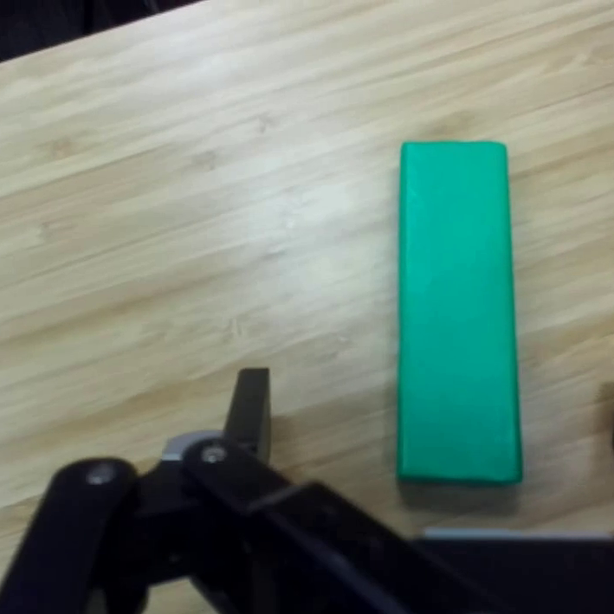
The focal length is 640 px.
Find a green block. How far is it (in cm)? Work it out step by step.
Pixel: (459, 312)
Endpoints: (459, 141), (459, 482)
Size in pixels = 482 − 141 = 341 px
Actual size ≈ 8.9 cm
Depth = focal length × actual size ÷ size in pixels = 640 × 8.9 ÷ 341 = 16.7 cm
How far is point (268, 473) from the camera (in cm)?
10.9
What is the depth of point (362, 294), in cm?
18.1
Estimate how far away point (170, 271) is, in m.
0.185
